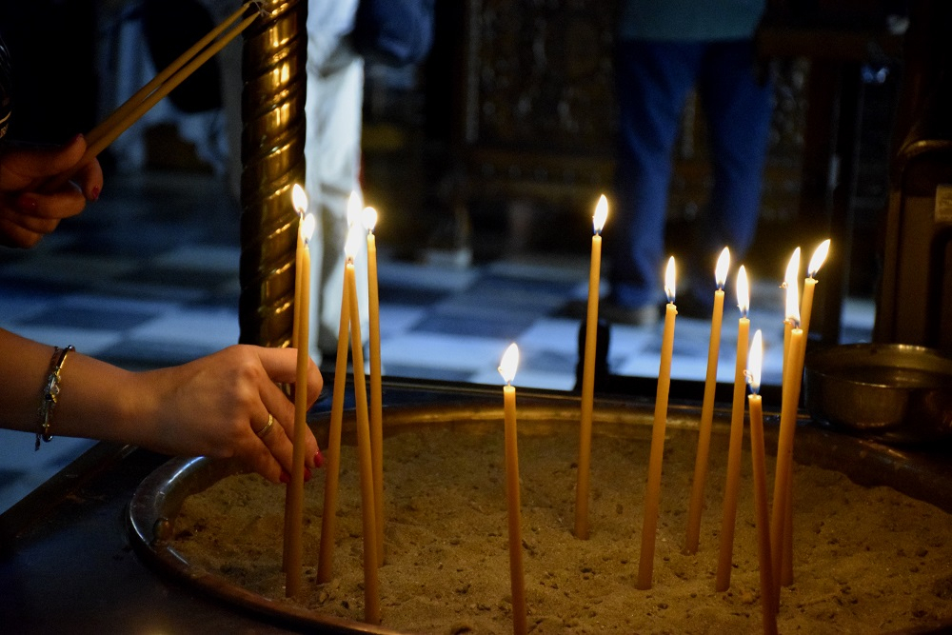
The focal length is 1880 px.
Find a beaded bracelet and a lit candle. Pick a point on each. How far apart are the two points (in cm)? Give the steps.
Beaded bracelet: at (50, 393), depth ≈ 109.7 cm
Lit candle: at (364, 443), depth ≈ 107.8 cm
Gap in the image plane ≈ 18.6 cm
Depth gap = 109.7 - 107.8 = 1.9 cm
Straight-line distance = √(gap in the image plane² + depth gap²) = √(18.6² + 1.9²) = 18.7 cm
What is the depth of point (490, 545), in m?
1.24
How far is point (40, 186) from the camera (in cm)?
121.9
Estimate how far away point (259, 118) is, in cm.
125.8
